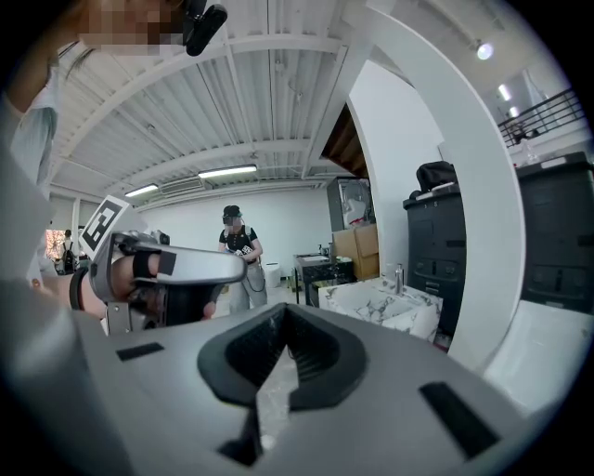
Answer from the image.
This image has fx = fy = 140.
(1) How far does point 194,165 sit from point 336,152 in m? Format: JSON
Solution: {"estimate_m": 2.84}
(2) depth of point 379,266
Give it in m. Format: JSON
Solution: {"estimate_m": 1.19}
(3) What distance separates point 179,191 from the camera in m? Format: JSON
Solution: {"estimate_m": 2.77}
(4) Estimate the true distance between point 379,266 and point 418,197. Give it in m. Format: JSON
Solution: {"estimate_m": 0.72}
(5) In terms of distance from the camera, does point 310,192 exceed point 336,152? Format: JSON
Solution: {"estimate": true}
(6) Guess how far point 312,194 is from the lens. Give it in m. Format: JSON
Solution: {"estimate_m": 3.91}
